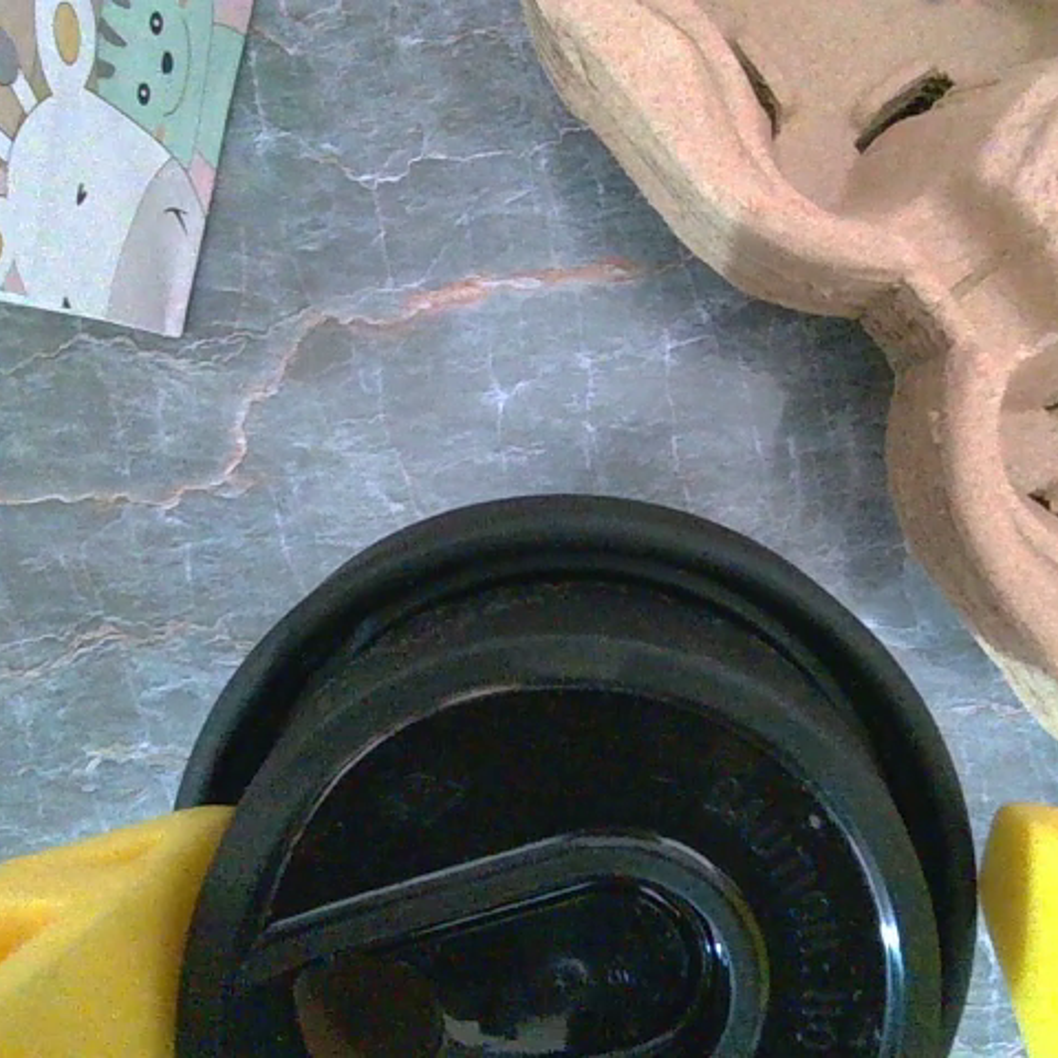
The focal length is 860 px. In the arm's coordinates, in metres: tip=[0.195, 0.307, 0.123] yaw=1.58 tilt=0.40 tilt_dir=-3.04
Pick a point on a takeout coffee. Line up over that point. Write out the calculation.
Takeout coffee: at (565, 796)
Going straight down, the gripper lands at: (618, 845)
Error right in the picture: about -0.004 m
Error up in the picture: about 0.010 m
Picture right, in the arm's axes = (cos(yaw), sin(yaw)) = (cos(1.58), sin(1.58)) = (-0.009, 1.000)
Picture up, in the arm's axes = (-sin(yaw), cos(yaw)) = (-1.000, -0.009)
Move = error right * picture right + error up * picture up = -0.004 * (-0.009, 1.000) + 0.010 * (-1.000, -0.009) = (-0.010, -0.004) m
New position = tip + move = (0.195, 0.307) + (-0.010, -0.004) = (0.185, 0.303) m
Length of the move = sqrt((-0.010)^2 + (-0.004)^2) = 0.011 m
Lined up to begin with (within 0.02 m)? 0.011 < 0.02, so yes
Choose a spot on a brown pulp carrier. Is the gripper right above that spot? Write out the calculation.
Brown pulp carrier: at (1003, 289)
Going straight down, the gripper lands at: (618, 845)
Error right in the picture: about 0.059 m
Error up in the picture: about 0.068 m
Picture right, in the arm's axes = (cos(yaw), sin(yaw)) = (cos(1.58), sin(1.58)) = (-0.009, 1.000)
Picture up, in the arm's axes = (-sin(yaw), cos(yaw)) = (-1.000, -0.009)
Move = error right * picture right + error up * picture up = 0.059 * (-0.009, 1.000) + 0.068 * (-1.000, -0.009) = (-0.069, 0.058) m
New position = tip + move = (0.195, 0.307) + (-0.069, 0.058) = (0.126, 0.365) m
Length of the move = sqrt((-0.069)^2 + 0.058^2) = 0.090 m
Lined up (within 0.02 m)? 0.090 >= 0.02, so no
